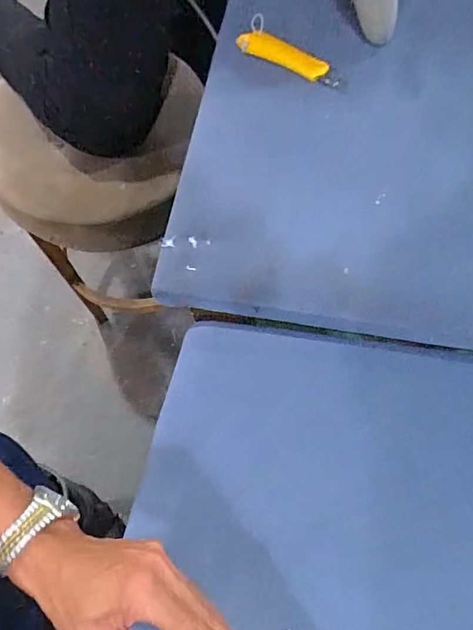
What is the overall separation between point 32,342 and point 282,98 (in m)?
1.052

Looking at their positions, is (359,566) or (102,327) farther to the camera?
(102,327)

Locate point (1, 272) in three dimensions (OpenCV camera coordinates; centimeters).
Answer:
(-72.0, -11.8, 153.8)

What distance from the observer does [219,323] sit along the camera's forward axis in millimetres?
604

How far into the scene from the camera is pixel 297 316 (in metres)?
0.569

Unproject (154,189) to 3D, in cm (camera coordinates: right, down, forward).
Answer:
(-14.2, -21.4, 87.5)

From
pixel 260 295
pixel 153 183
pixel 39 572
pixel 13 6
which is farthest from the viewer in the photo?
pixel 13 6

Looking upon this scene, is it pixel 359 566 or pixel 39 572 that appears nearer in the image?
pixel 39 572

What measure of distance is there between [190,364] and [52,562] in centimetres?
29.9

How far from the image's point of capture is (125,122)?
120.5 centimetres

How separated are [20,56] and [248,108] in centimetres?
69.7

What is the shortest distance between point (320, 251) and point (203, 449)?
0.276 meters

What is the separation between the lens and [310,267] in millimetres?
573

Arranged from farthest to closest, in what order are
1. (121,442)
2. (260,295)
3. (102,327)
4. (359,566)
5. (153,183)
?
(102,327), (121,442), (153,183), (260,295), (359,566)

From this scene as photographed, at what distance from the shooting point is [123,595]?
289mm

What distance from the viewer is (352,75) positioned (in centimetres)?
69.5

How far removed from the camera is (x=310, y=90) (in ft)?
2.250

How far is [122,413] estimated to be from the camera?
1.298 metres

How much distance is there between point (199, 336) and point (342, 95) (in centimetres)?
38.5

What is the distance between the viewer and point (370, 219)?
0.602 m

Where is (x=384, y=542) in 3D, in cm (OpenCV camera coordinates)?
(16.3, 25.0, 47.5)

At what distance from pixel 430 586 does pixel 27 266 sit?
142.1 cm

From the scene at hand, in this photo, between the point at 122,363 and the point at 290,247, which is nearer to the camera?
the point at 290,247
